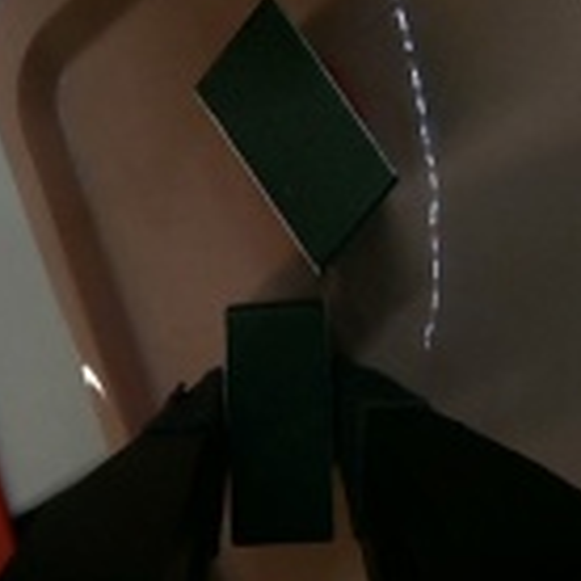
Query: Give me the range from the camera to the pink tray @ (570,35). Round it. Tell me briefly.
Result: Measured from the camera, the pink tray @ (570,35) is 16 centimeters away.
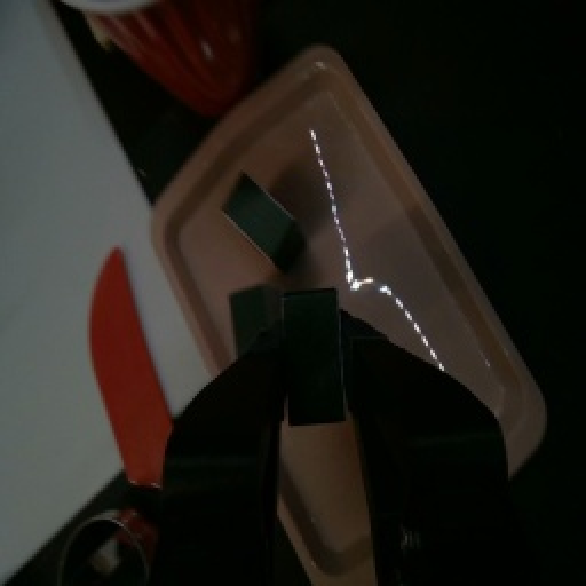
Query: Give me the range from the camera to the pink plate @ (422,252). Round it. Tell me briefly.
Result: Measured from the camera, the pink plate @ (422,252) is 21 centimeters away.
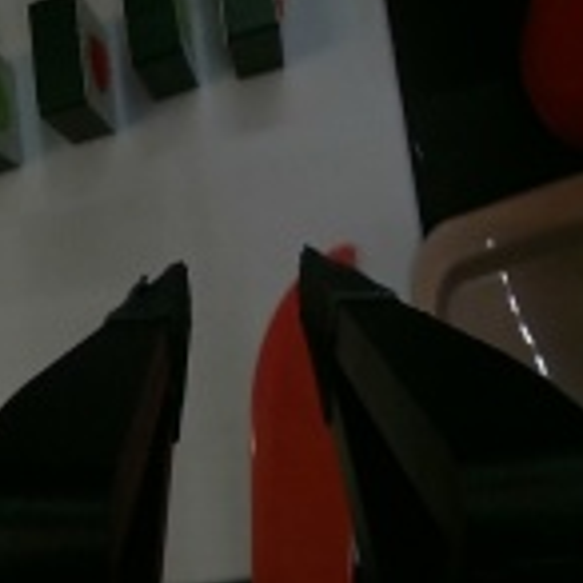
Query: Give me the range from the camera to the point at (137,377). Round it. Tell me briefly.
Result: Measured from the camera, the point at (137,377) is 9 centimeters away.
